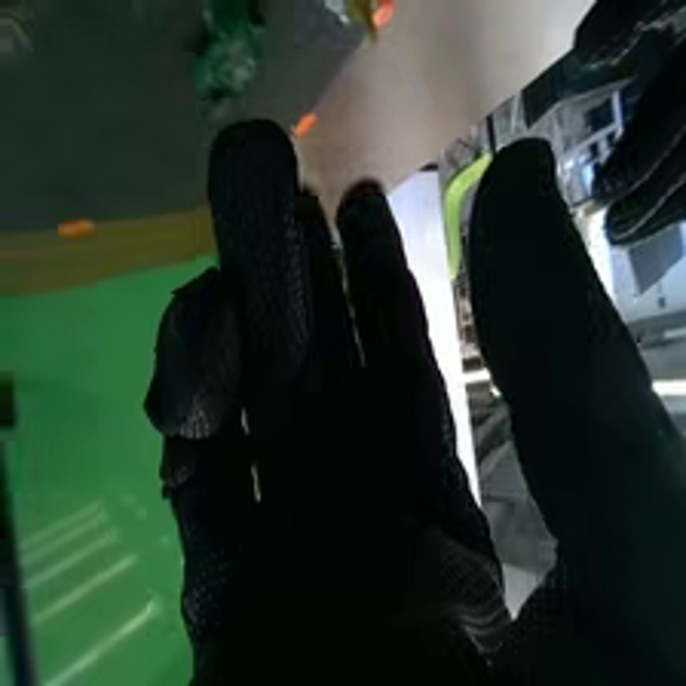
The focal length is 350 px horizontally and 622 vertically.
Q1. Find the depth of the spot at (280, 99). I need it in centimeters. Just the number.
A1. 24.6

